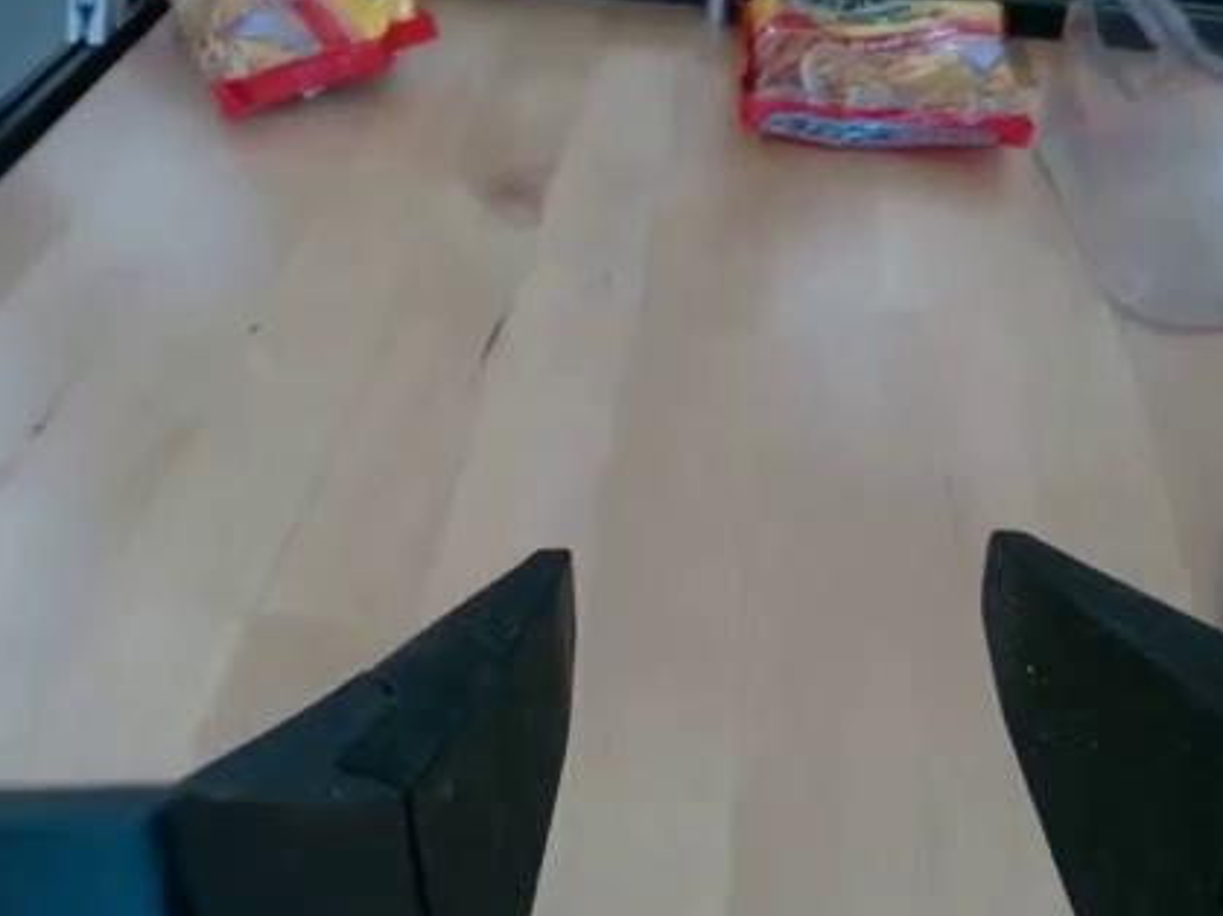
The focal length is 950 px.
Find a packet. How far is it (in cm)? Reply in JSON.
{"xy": [874, 74], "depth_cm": 43.7}
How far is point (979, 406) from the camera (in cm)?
33.9
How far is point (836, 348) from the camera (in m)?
0.356
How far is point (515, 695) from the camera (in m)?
0.079
